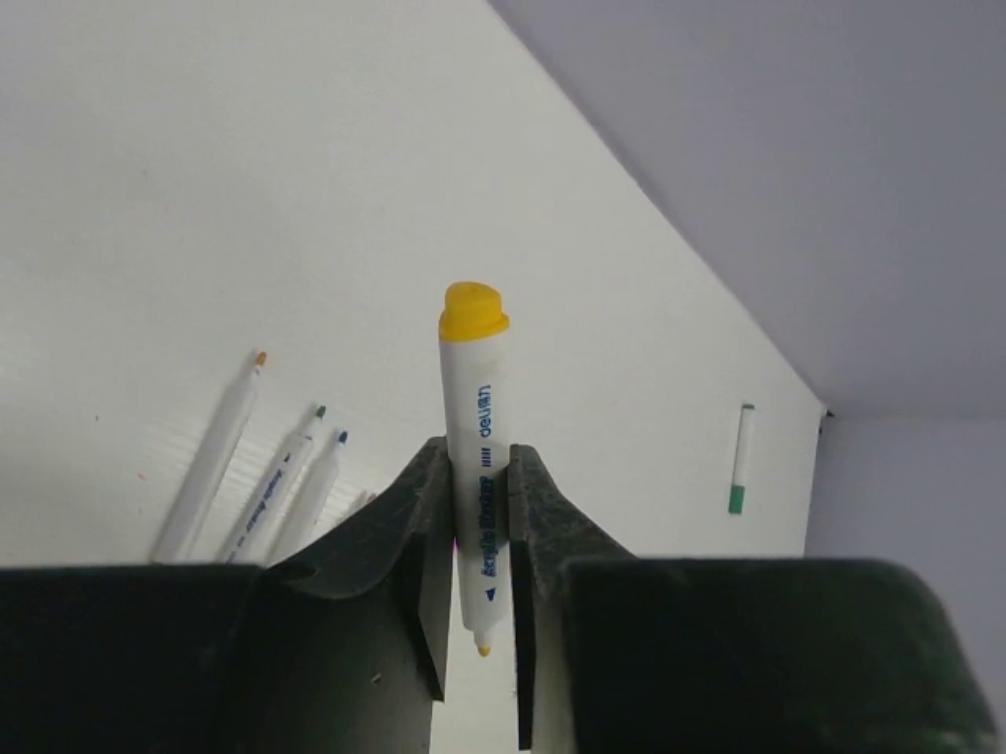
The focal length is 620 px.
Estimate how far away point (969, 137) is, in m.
0.404
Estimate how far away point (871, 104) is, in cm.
40.4
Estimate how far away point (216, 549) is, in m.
0.287
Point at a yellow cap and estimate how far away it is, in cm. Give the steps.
Pixel: (473, 314)
Endpoints: (444, 312), (502, 312)
Size in the image = 502 - 444 = 58 px
Real size ≈ 1.1 cm
Depth = focal length · real size / size in the image = 620 · 1.1 / 58 = 11.8 cm
